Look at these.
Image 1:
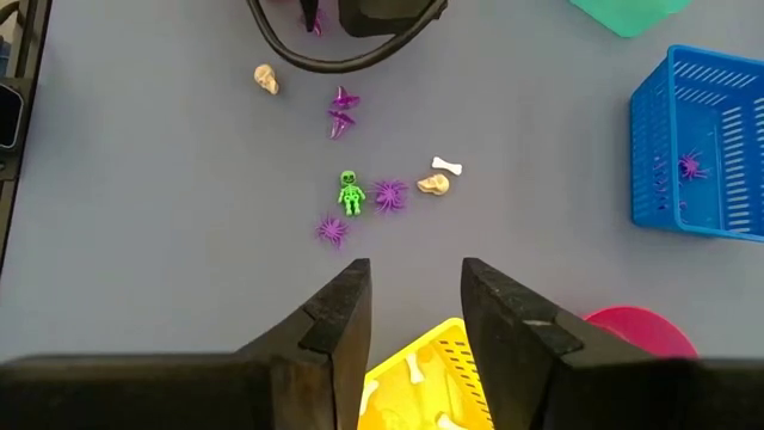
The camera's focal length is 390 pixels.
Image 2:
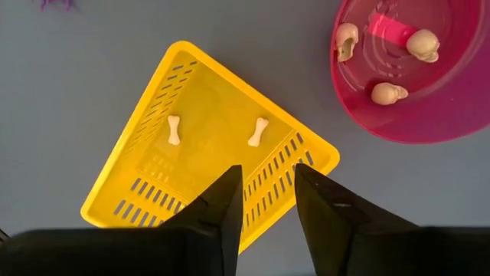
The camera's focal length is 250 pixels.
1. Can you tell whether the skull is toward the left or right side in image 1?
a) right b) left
b)
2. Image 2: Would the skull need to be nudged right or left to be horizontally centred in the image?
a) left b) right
a)
